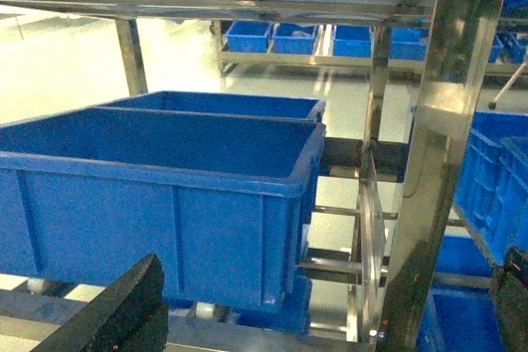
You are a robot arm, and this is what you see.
> how far away is the shiny steel rack at (269, 349) from the camera in this shot
Report lengths in mm.
approximately 442 millimeters
> Please report the left/right offset of the shiny steel rack at (269, 349) from the gripper. Report lengths in mm.
left 36 millimeters
